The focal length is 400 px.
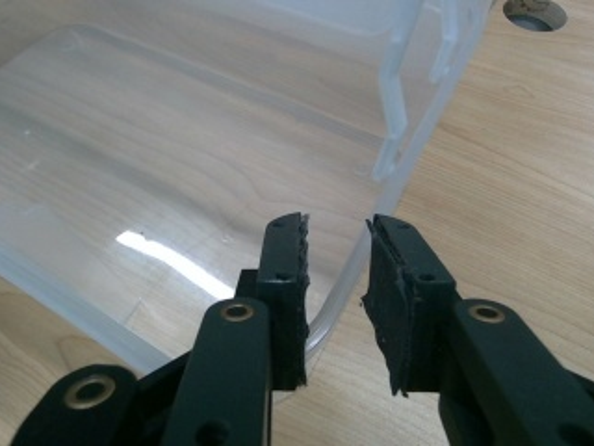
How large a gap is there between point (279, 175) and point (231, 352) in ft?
0.625

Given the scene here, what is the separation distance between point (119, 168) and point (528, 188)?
0.816 ft

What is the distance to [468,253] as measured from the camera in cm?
21.7

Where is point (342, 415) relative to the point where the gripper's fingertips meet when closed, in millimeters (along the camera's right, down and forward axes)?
(10, 79, 67)

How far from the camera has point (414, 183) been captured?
0.241 meters

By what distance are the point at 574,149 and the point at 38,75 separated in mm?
375

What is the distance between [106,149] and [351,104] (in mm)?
164

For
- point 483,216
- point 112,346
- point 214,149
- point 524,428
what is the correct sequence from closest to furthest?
point 524,428
point 112,346
point 483,216
point 214,149

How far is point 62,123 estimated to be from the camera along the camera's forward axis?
272 mm

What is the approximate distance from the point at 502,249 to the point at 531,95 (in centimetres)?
12.9

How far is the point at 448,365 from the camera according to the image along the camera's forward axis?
7.5 centimetres

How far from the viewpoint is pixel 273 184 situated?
24.3cm

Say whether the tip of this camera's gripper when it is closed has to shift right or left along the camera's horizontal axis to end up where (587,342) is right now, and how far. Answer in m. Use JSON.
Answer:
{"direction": "right", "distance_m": 0.130}

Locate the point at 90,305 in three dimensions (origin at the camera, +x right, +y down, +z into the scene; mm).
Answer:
(-106, 42, 207)

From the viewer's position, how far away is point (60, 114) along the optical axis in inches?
10.90

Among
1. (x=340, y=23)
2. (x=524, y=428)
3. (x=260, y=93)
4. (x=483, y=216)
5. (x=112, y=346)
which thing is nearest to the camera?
(x=524, y=428)

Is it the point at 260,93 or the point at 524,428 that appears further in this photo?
the point at 260,93

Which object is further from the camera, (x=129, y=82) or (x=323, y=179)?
(x=129, y=82)

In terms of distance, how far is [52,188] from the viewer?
0.805ft

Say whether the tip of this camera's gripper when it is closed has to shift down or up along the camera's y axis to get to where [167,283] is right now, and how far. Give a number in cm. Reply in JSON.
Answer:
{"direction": "down", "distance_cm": 2.5}

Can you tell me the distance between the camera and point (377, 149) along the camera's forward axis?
0.255m

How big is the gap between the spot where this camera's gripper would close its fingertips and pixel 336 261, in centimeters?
10.6

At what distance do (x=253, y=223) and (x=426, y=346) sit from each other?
0.161m

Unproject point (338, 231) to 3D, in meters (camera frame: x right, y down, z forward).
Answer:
(0.023, 0.005, 0.226)

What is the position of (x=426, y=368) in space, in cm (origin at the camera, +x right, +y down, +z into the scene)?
(2.5, 2.9, 7.9)

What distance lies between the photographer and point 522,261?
0.703ft

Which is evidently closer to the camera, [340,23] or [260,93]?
[260,93]
